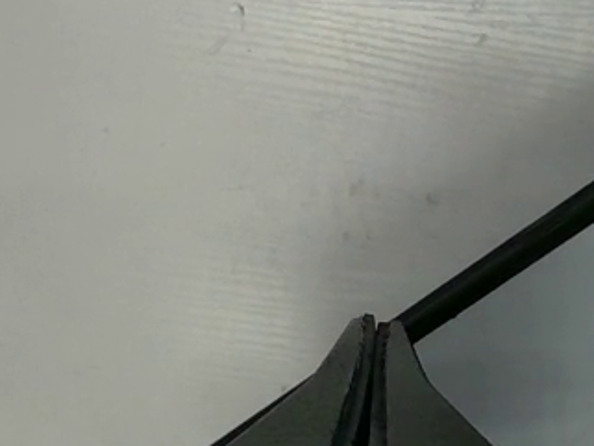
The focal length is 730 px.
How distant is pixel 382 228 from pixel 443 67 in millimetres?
66

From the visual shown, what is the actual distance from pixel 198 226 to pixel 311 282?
0.05m

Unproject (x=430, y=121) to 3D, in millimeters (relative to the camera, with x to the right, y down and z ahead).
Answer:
(51, -39, 276)

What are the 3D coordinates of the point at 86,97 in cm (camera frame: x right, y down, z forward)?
(-8.3, -5.0, 30.8)

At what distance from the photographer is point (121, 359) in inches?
12.85

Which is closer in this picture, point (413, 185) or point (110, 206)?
point (413, 185)

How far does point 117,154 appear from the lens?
1.015ft

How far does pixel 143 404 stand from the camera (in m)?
0.33

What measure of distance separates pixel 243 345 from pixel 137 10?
0.458 ft

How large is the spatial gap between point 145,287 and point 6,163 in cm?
7.6

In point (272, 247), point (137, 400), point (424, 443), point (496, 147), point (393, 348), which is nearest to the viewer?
point (424, 443)

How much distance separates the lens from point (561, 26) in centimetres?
25.8

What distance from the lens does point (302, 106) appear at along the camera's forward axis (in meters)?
0.29

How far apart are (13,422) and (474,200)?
23.0cm

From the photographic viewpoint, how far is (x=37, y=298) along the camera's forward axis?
330mm

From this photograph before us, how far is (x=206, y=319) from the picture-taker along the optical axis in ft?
1.03

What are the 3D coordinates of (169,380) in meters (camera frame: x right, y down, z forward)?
(-0.054, 0.068, 0.323)

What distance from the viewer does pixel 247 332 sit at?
310 millimetres

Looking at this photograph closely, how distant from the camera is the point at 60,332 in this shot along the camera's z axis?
0.33m

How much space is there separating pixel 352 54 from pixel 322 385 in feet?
0.64

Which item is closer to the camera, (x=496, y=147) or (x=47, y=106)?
(x=496, y=147)

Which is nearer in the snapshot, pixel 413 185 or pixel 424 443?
pixel 424 443

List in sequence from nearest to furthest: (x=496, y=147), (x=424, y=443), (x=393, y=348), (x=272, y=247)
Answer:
(x=424, y=443), (x=393, y=348), (x=496, y=147), (x=272, y=247)
